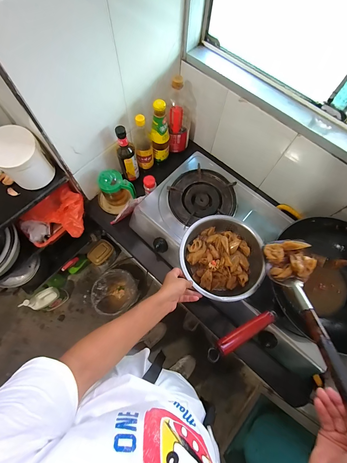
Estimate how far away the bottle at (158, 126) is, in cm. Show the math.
Edge pixels: (159, 98), (159, 162)
Actual span ≈ 22.4 cm
Apparent span = 162 − 98 = 64 px
Focal length ≈ 220 px
Distance = focal length × actual span ÷ apparent span = 220 × 22.4 ÷ 64 = 77.0 cm
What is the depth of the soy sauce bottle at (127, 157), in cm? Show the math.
Edge pixels: (119, 125), (132, 181)
Actual span ≈ 19.7 cm
Apparent span = √((132 − 119)² + (181 − 125)²) = 57 px
Distance = focal length × actual span ÷ apparent span = 220 × 19.7 ÷ 57 = 76.0 cm
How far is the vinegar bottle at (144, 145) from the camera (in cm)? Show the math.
Edge pixels: (136, 115), (148, 169)
Actual span ≈ 19.5 cm
Apparent span = √((148 − 136)² + (169 − 115)²) = 55 px
Distance = focal length × actual span ÷ apparent span = 220 × 19.5 ÷ 55 = 78.0 cm
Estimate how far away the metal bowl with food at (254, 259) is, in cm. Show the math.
Edge pixels: (179, 261), (264, 261)
Actual span ≈ 24.1 cm
Apparent span = 264 − 179 = 85 px
Distance = focal length × actual span ÷ apparent span = 220 × 24.1 ÷ 85 = 62.4 cm
